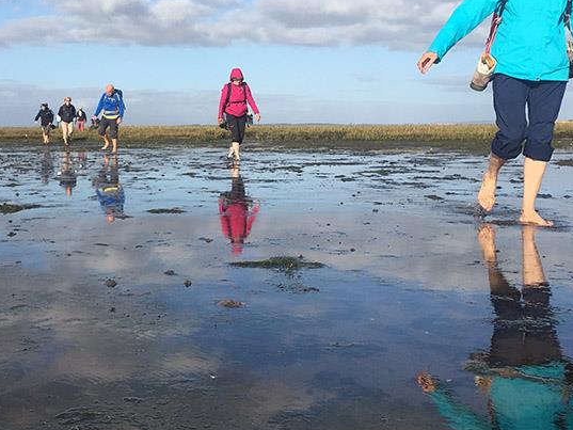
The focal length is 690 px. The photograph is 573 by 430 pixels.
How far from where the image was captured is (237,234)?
7.41 m

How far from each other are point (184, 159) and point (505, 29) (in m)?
15.5

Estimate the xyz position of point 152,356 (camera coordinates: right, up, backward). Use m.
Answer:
(-0.67, -0.71, -3.45)

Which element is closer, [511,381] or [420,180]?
[511,381]

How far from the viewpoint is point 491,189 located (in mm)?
8988

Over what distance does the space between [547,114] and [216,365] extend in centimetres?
606

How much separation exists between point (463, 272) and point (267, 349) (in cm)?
242

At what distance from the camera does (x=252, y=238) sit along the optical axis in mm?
7139

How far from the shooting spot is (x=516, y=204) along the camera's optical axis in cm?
1049

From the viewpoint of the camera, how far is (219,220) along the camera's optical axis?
27.7 feet

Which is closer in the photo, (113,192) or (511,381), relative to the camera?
(511,381)

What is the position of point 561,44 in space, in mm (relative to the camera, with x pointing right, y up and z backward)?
(3081, 1931, -7991)

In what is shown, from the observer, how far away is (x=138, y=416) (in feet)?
8.98

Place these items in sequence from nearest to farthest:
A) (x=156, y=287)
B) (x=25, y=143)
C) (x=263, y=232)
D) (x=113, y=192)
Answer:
(x=156, y=287) < (x=263, y=232) < (x=113, y=192) < (x=25, y=143)

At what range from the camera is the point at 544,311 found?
14.6ft

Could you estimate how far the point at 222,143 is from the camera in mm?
36735

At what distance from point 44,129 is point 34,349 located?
3544 cm

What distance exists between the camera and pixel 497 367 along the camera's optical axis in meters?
3.39

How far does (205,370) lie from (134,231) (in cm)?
448

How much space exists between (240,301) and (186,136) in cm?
4403

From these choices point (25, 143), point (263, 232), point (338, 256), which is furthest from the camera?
point (25, 143)

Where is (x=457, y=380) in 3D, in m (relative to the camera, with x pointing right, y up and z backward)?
(0.75, -0.73, -3.20)

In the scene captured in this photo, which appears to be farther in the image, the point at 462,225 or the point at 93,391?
the point at 462,225
